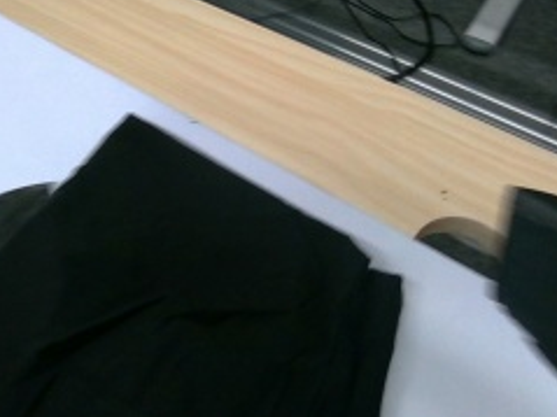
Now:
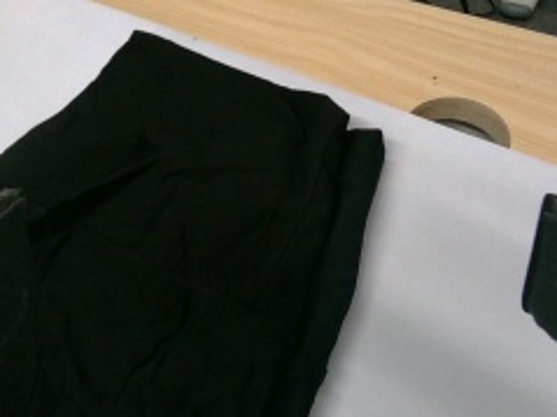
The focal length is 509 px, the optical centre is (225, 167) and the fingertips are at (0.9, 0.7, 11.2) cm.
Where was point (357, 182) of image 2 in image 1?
[378, 338]
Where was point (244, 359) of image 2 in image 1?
out of view
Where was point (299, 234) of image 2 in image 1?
[318, 402]
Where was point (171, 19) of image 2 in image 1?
[161, 82]
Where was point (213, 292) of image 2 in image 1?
out of view
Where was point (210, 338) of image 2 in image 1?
out of view
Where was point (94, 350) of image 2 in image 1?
out of view
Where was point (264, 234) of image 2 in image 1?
[280, 400]
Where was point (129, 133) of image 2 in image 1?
[126, 260]
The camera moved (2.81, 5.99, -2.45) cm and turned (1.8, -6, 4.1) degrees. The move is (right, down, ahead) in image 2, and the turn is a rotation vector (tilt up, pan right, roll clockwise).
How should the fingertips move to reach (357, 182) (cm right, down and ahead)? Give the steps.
Match in image 1: (378, 338)
Lens distortion: small
With the camera's turn undone = (378, 338) rotated by (-1.8, 6, -4.1) degrees = (454, 349)
Disparity in y = 349 − 182 = 167 px
Pixels from centre = 349 − 167 = 182 px
Depth = (focal length × move down − pixels from centre × move ahead) / disparity = (509 × 5.99 − 182 × (-2.45)) / 167 = (3048.91 − (-445.9)) / 167 = 3494.81 / 167 = 20.9 cm
Right of the camera = (x − centre x) × depth / focal length = (357 − 225) × 20.9 / 509 = 5.4 cm
Down from the camera = (y − centre y) × depth / focal length = (182 − 167) × 20.9 / 509 = 0.6 cm
Offset = (right, down, depth) − fingertips = (5.4, 0.6, 20.9) − (0.9, 0.7, 11.2) = (4.5, -0.1, 9.7) cm
Would closing now pinch that exact spot? no
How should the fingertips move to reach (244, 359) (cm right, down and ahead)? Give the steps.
Match in image 1: out of view, so can't triangulate
Depth by eye ≈ 17.4 cm
Right of the camera = (x − centre x) × depth / focal length = (244 − 225) × 17.4 / 509 = 0.6 cm
Down from the camera = (y − centre y) × depth / focal length = (359 − 167) × 17.4 / 509 = 6.6 cm
Offset = (right, down, depth) − fingertips = (0.6, 6.6, 17.4) − (0.9, 0.7, 11.2) = (-0.3, 5.9, 6.2) cm
Would closing now pinch that exact spot? no
